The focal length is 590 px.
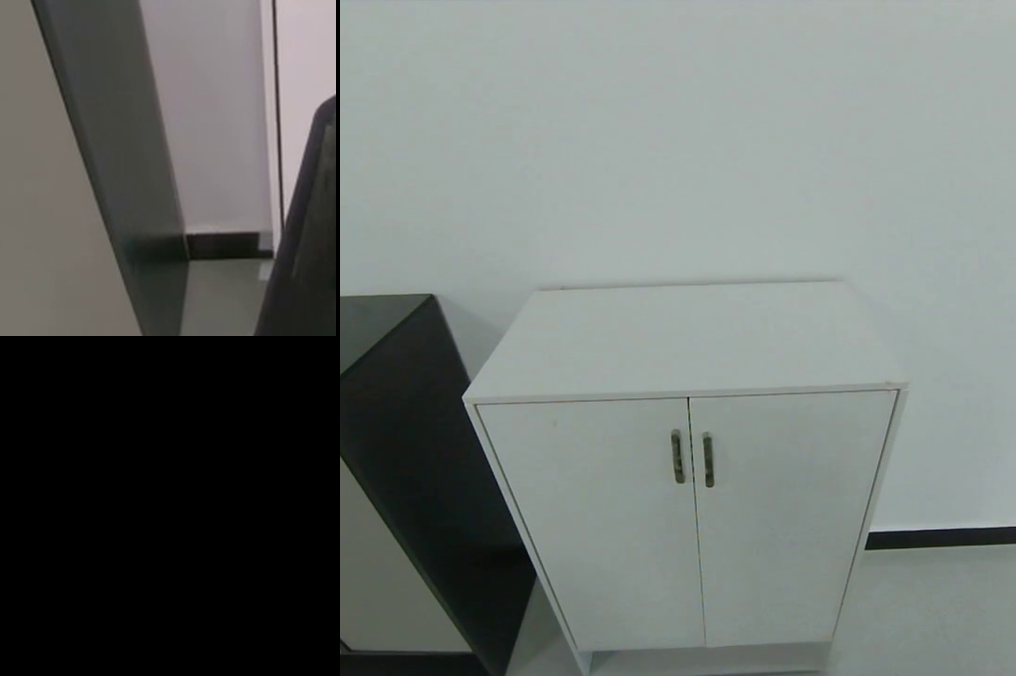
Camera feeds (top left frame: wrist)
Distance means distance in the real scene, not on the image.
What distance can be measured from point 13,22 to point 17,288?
15.65 inches

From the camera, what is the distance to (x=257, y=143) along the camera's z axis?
1002mm

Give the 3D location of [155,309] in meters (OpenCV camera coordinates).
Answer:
(-0.014, 0.212, 0.926)

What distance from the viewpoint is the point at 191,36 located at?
34.87 inches

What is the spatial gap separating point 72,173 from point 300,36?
29.2cm

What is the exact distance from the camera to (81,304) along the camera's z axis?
0.85 metres

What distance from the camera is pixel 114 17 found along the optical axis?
748 mm

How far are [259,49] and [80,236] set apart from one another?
0.37m

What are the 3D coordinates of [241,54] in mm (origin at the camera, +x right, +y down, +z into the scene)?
(111, -172, 893)

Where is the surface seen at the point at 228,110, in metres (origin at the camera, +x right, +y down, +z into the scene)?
(0.100, -0.093, 0.965)

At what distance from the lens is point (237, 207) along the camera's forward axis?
1112 millimetres

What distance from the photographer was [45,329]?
90.1cm

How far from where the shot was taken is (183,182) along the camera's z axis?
3.566ft

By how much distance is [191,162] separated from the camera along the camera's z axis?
1.05 m

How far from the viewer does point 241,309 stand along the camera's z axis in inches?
43.22

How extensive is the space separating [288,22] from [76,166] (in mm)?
281
